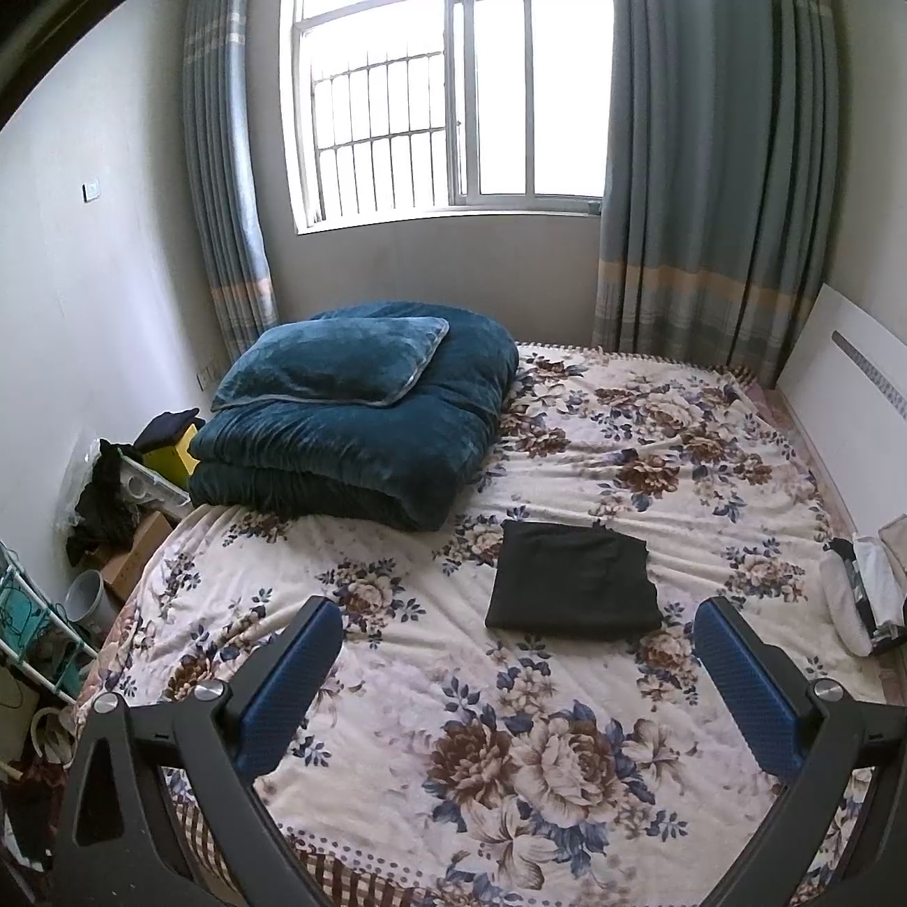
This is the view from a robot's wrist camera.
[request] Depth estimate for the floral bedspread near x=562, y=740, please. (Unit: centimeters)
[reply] ~58.3 cm
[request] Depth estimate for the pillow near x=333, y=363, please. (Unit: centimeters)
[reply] ~97.8 cm
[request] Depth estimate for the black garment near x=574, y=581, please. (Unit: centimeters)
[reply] ~78.4 cm
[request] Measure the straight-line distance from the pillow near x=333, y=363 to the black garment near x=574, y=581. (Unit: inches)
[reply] ~30.1 in
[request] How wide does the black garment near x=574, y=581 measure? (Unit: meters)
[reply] ~0.309 m
